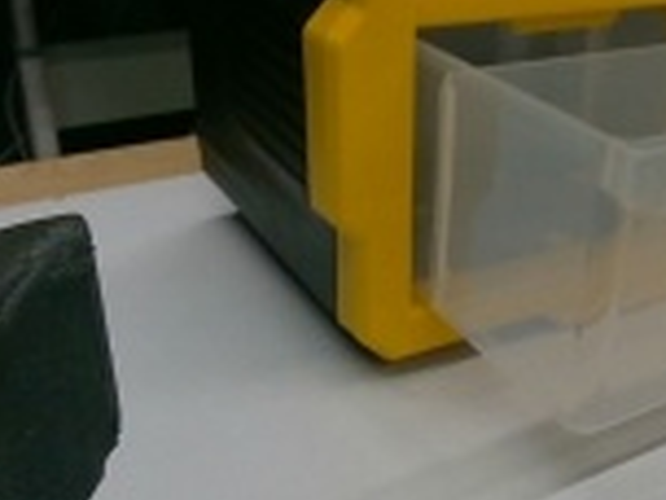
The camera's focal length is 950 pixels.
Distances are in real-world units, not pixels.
[request] Checking: how far is the spot at pixel 164,493 from the spot at pixel 431,190? Reply in plain English.
[reply] A straight line from the spot at pixel 164,493 to the spot at pixel 431,190 would be 11.0 cm long.
[request] What's the straight distance from the spot at pixel 230,471 over to the spot at pixel 418,274? Reply in plain English.
[reply] The 3D distance between the spot at pixel 230,471 and the spot at pixel 418,274 comes to 7.9 cm.
[request] How much more distant than the spot at pixel 567,361 is the spot at pixel 313,401? Reply in plain English.
[reply] From the viewpoint, the spot at pixel 313,401 is farther than the spot at pixel 567,361 by approximately 5.8 cm.
